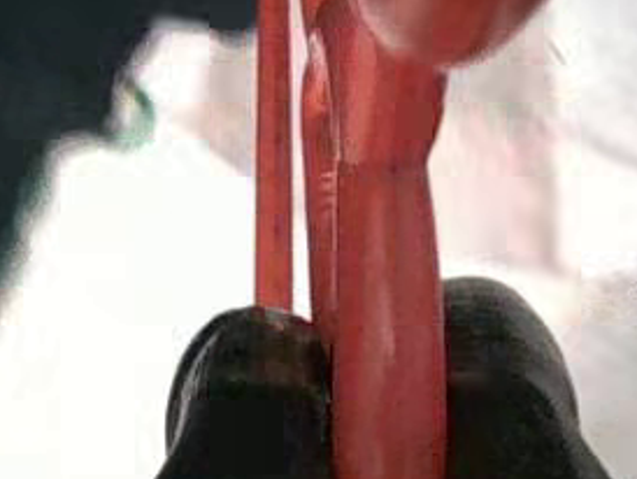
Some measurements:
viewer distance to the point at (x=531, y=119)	70.5 centimetres
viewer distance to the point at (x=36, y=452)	66.1 centimetres
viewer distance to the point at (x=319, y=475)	6.5 centimetres
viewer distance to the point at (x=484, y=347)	7.6 centimetres
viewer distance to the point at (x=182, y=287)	68.2 centimetres
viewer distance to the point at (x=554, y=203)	69.2 centimetres
